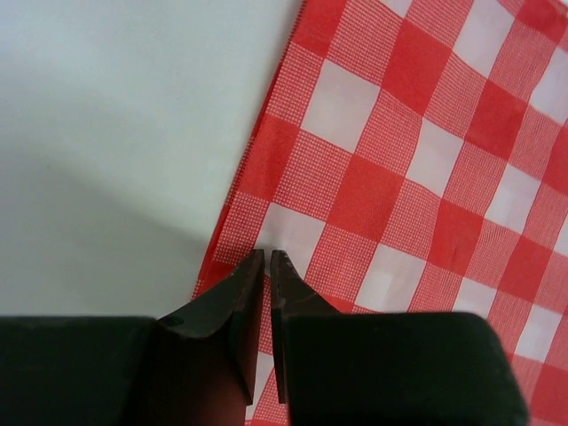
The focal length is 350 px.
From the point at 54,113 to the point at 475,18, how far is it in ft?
0.602

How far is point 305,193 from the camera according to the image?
0.489ft

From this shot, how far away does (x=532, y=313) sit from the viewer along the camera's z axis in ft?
0.654

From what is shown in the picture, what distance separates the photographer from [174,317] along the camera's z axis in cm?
7.7

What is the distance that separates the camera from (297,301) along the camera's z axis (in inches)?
3.49

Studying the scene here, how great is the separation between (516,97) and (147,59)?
0.567 feet

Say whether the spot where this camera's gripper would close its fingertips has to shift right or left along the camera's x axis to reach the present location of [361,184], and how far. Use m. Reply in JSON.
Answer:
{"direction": "right", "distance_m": 0.040}

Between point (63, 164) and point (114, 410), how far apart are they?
126mm

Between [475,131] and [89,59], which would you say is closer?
[89,59]

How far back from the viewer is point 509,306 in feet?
0.635

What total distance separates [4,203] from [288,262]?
105mm

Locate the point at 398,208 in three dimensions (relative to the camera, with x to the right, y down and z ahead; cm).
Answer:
(5.3, -0.5, 16.3)

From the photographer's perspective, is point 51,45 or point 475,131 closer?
point 51,45

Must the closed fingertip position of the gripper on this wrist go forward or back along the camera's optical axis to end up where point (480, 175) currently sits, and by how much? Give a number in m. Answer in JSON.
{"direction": "forward", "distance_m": 0.024}

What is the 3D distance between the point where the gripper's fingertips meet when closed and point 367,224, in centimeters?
4.6

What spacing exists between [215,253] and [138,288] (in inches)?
1.32

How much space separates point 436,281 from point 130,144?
15.6 cm

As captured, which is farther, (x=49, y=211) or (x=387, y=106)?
(x=387, y=106)

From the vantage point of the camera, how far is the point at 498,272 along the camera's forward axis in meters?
0.188

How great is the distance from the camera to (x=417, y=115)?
158 millimetres

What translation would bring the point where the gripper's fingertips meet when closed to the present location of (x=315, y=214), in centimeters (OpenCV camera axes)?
(1.9, -1.8, 0.2)

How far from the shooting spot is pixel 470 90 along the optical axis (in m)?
0.164

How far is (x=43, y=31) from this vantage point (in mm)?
123

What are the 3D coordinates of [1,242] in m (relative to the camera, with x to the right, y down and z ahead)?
(-0.104, 0.009, 0.125)

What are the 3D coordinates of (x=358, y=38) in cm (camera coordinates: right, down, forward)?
(3.1, -7.6, 14.5)
